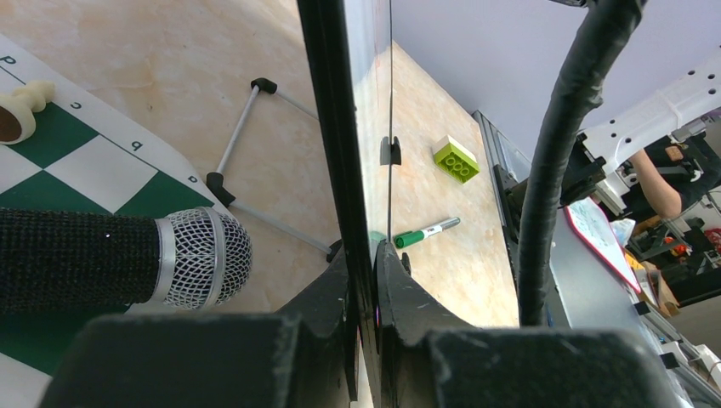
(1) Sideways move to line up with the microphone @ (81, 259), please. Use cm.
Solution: 11.1 centimetres left.
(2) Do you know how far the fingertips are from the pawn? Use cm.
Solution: 18.6 centimetres.
